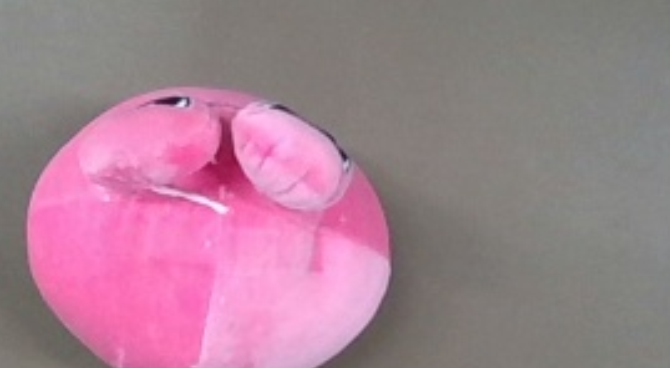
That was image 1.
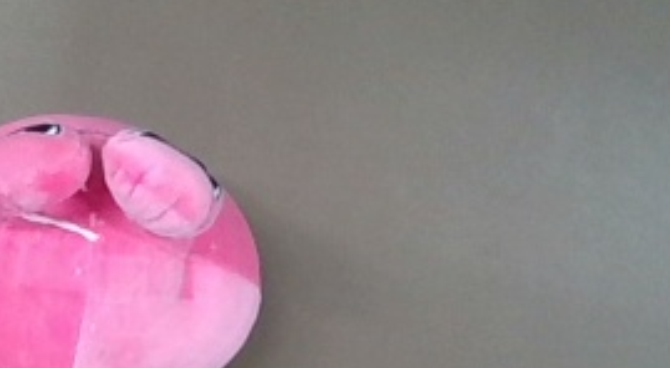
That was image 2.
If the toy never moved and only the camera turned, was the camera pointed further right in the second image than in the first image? yes
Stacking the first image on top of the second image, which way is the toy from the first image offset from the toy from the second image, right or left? right
